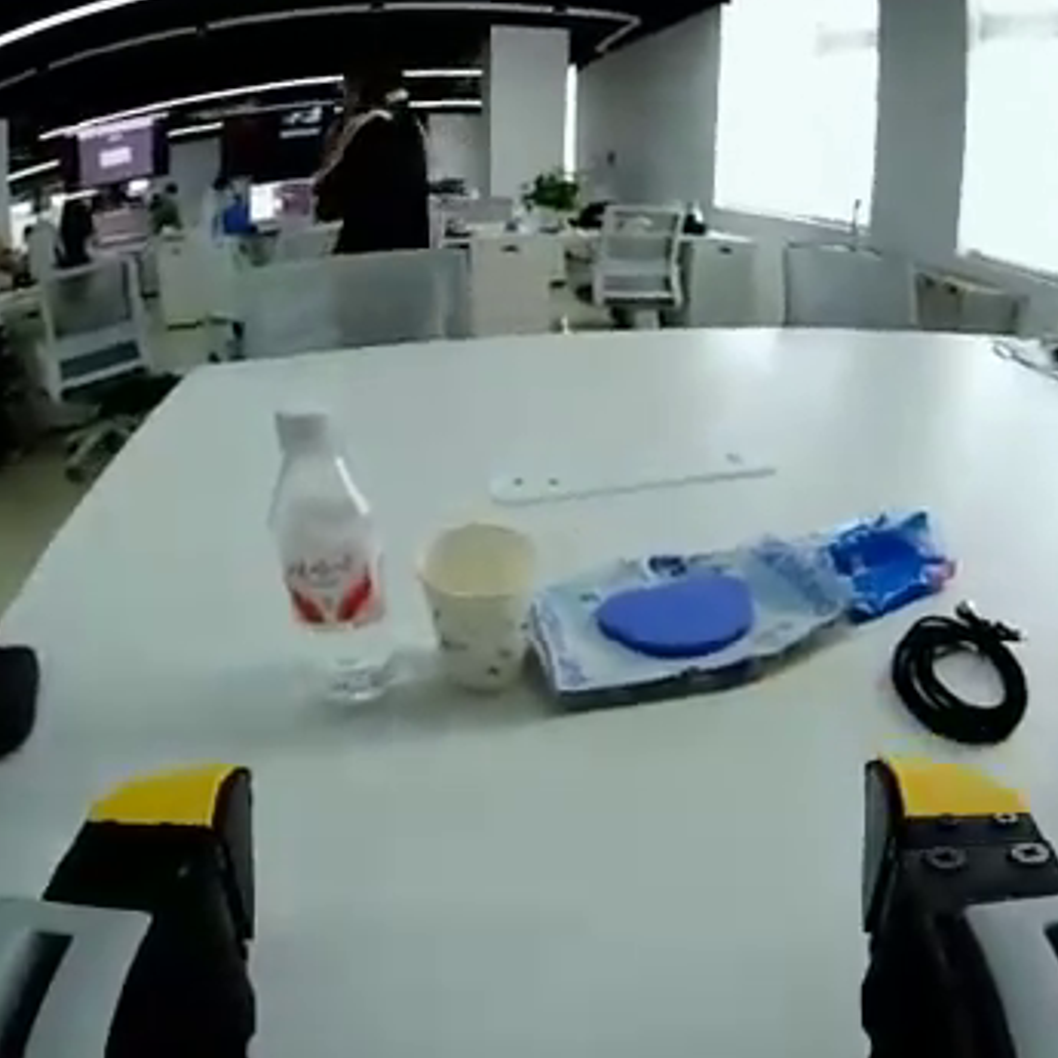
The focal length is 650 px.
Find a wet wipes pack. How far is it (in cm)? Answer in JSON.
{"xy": [679, 617], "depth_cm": 41.9}
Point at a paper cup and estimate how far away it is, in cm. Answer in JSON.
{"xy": [476, 605], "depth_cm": 33.6}
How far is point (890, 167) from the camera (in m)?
2.677
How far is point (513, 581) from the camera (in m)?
0.354
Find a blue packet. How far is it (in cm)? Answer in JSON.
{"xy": [887, 562], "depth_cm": 47.6}
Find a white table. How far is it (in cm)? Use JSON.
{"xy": [571, 985], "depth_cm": 20.9}
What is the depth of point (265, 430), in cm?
74.1
